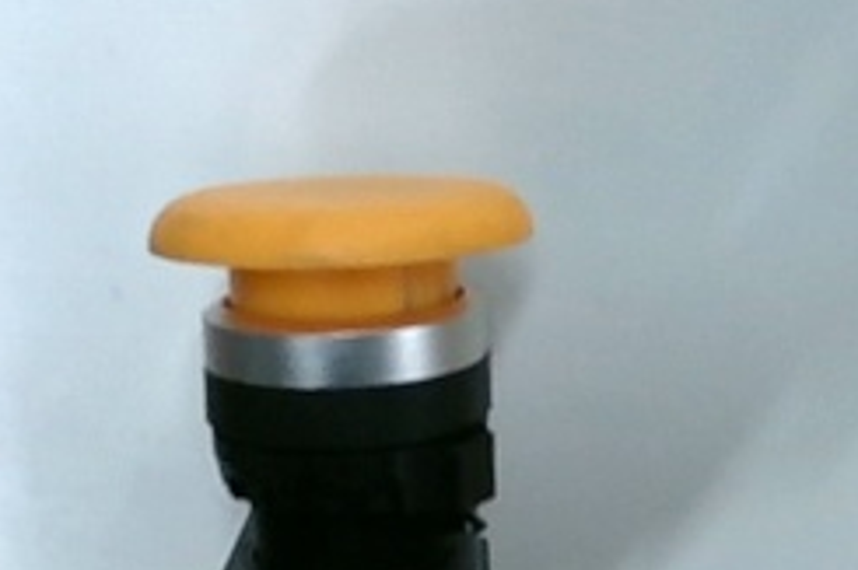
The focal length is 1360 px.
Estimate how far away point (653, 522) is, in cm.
27.1
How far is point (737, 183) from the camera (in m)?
0.258
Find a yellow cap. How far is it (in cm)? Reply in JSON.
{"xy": [323, 250], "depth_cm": 13.2}
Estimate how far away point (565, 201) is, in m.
0.260
